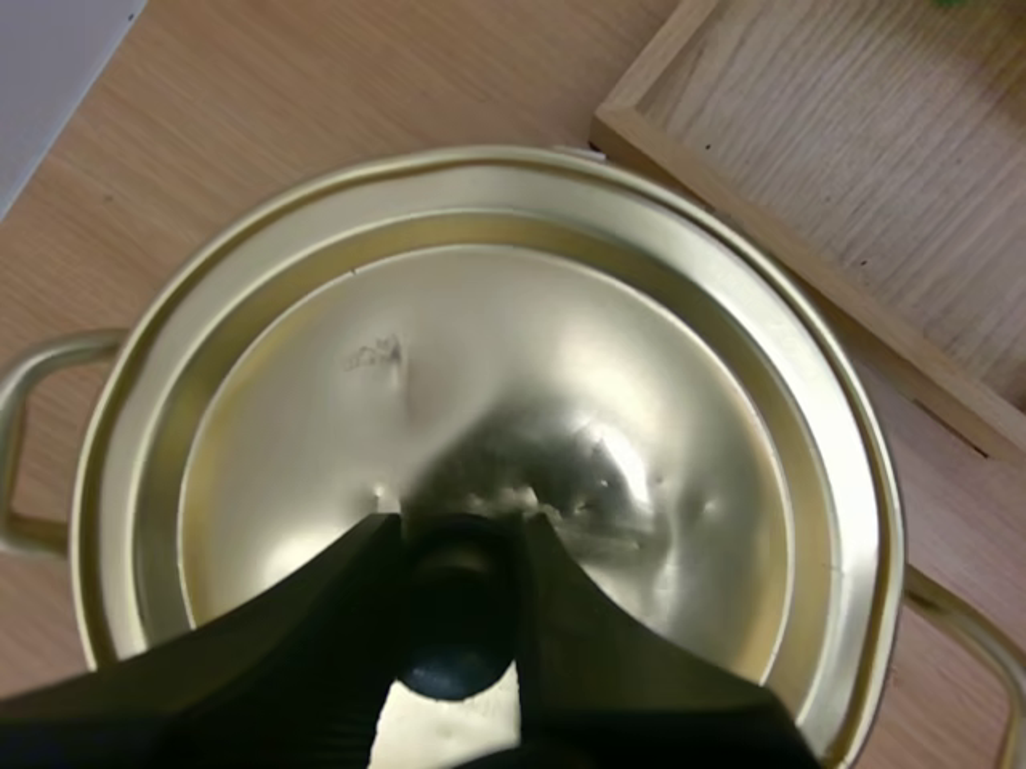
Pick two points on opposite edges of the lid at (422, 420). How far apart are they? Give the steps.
Actual span ~ 15.8 cm
Endpoints: (111, 379), (891, 482)
Span in the image = sqrt((891 - 111)**2 + (482 - 379)**2) = 787 px
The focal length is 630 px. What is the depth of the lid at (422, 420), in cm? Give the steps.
Depth = focal length * actual span / span in the image = 630 * 15.8 / 787 = 12.6 cm
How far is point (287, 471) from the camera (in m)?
0.135
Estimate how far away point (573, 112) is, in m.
0.196
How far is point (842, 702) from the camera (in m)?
0.124
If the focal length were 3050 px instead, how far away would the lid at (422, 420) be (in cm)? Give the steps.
Depth = focal length * actual span / span in the image = 3050 * 15.8 / 787 = 61.2 cm
